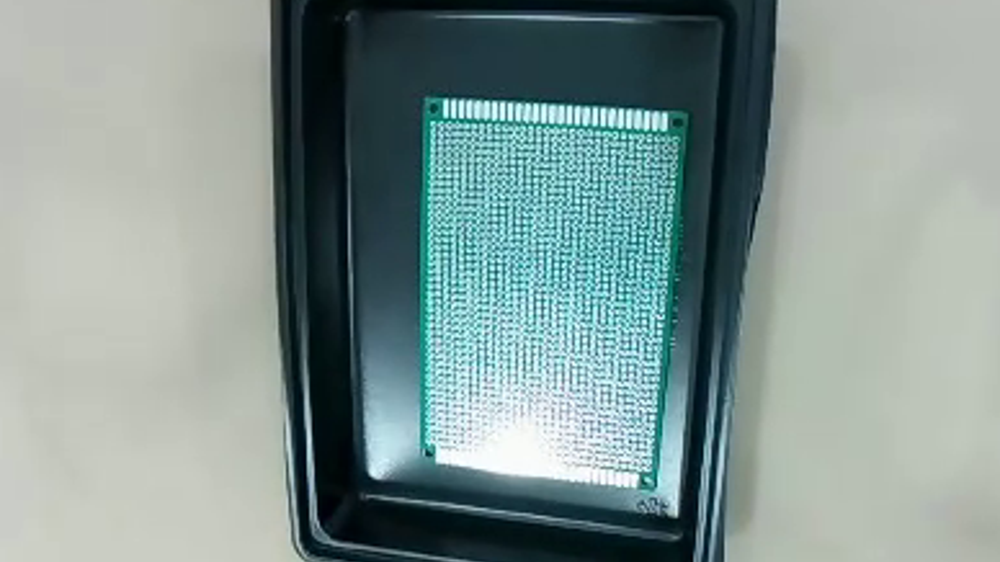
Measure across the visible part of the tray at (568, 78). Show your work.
Real size ≈ 13.3 cm
Edges: (279, 273), (740, 285)
Apparent size = √((740 − 279)² + (285 − 273)²) = 461 px
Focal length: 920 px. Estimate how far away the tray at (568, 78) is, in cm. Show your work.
Distance from the camera = focal length × real size / apparent size = 920 × 13.3 / 461 = 26.5 cm
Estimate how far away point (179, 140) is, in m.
0.287
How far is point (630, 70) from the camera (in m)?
0.257
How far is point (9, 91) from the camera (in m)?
0.292
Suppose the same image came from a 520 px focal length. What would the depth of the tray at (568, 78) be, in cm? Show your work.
Distance from the camera = focal length × real size / apparent size = 520 × 13.3 / 461 = 15.0 cm
